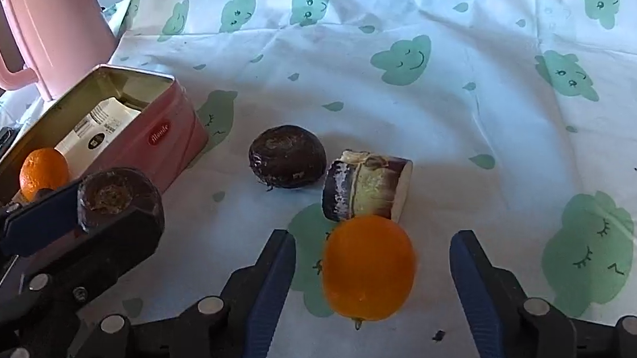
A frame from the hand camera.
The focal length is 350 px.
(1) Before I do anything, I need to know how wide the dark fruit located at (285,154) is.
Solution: 39mm.
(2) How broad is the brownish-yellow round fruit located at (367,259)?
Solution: 32mm.
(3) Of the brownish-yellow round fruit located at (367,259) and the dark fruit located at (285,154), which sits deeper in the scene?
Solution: The dark fruit.
